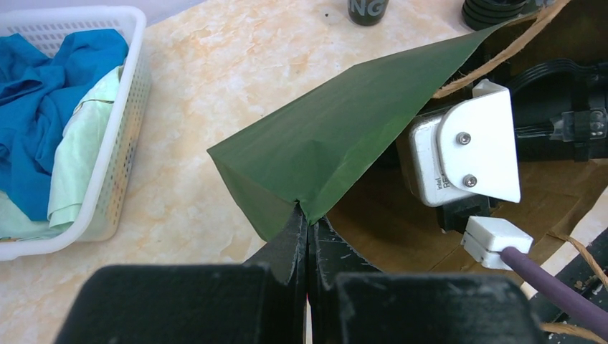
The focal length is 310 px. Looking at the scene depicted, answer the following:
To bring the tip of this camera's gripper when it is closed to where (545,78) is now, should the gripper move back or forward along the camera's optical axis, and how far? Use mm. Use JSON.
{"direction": "forward", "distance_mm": 19}

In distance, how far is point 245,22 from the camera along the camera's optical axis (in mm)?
567

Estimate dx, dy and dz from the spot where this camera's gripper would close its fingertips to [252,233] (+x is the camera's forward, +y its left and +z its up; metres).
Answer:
(0.242, 0.071, -0.058)

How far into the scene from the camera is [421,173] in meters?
0.14

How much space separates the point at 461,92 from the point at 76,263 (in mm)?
459

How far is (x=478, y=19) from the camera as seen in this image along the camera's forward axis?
512 millimetres

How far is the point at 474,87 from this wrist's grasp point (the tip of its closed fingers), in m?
0.11

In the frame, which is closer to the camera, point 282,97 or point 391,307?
point 391,307

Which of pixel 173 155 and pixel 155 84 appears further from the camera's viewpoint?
pixel 155 84

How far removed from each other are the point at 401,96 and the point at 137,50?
15.06 inches

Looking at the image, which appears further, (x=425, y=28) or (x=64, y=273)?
(x=425, y=28)

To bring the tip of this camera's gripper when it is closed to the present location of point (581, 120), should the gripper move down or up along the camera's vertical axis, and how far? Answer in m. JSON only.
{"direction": "up", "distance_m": 0.046}

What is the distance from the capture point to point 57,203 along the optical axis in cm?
30.0

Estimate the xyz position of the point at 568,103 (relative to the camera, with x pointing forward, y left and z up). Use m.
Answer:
(0.164, -0.139, 0.037)

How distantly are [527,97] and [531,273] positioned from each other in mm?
114

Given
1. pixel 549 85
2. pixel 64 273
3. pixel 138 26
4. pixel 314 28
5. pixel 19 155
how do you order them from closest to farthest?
1. pixel 549 85
2. pixel 19 155
3. pixel 64 273
4. pixel 138 26
5. pixel 314 28

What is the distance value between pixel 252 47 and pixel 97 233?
37.2 cm

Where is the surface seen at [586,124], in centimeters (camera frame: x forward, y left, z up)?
(15.8, -14.3, 2.5)

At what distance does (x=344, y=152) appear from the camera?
141 mm

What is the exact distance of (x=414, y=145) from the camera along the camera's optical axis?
13.5 centimetres

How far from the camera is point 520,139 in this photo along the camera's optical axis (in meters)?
0.18

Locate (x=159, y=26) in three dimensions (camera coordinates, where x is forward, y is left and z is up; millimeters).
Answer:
(573, 279, 271)

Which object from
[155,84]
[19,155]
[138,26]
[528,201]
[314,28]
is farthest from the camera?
[314,28]

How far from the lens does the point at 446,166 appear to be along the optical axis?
0.13m

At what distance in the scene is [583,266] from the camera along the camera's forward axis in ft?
1.18

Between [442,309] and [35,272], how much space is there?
1.666ft

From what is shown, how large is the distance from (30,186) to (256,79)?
32.5 centimetres
